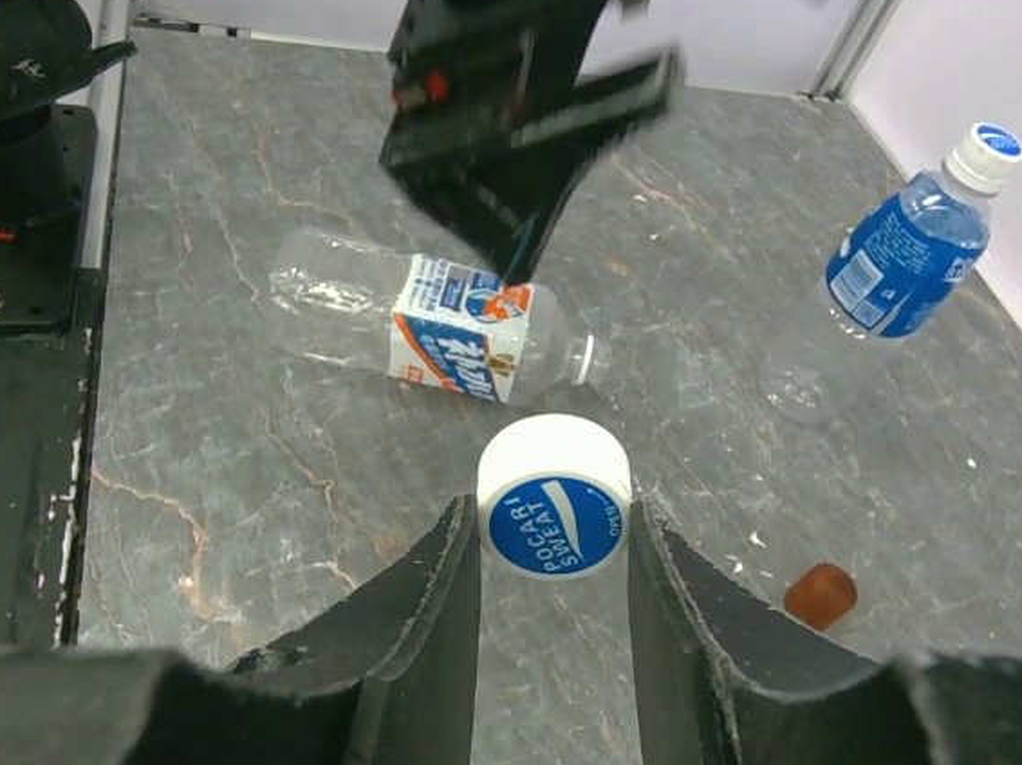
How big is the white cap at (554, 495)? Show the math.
Physical span ~ 3.0 cm
Opposite edges: (554, 415), (554, 578)
Apparent span = 578 - 415 = 163 px
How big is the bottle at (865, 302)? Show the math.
Physical span ~ 21.0 cm
Opposite edges: (775, 405), (1011, 137)
Apparent span = sqrt((1011 - 775)**2 + (405 - 137)**2) = 357 px
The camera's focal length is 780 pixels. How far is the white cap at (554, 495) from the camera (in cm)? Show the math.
Distance from the camera = focal length * physical span / apparent span = 780 * 3.0 / 163 = 14.4 cm
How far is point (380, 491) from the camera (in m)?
0.414
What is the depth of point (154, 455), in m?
0.393
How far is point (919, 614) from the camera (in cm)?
46.0
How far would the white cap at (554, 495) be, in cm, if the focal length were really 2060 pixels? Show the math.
Distance from the camera = focal length * physical span / apparent span = 2060 * 3.0 / 163 = 37.9 cm
